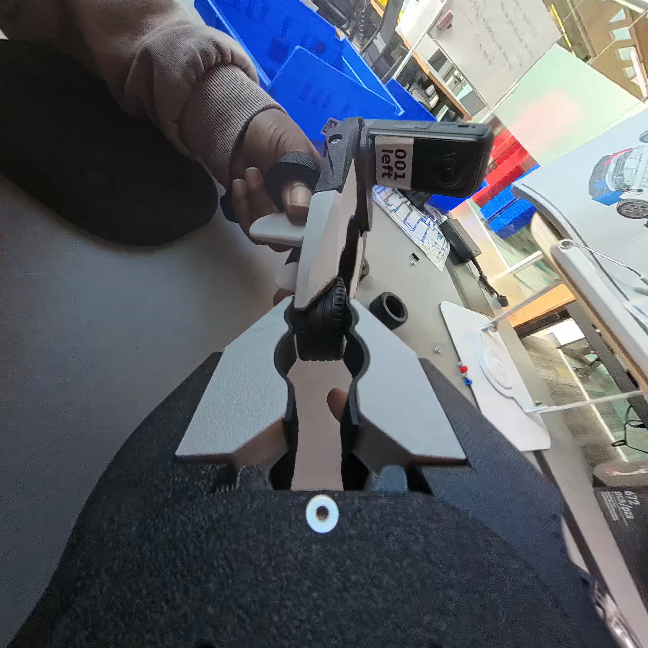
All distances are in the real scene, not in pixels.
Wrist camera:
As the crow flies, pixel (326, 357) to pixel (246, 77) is 226 millimeters.
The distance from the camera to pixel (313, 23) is 488 millimeters.
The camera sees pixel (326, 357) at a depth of 135 millimeters.
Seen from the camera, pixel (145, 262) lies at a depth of 198 millimeters.
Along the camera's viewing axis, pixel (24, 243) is 162 millimeters out.
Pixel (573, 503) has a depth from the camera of 363 millimeters.
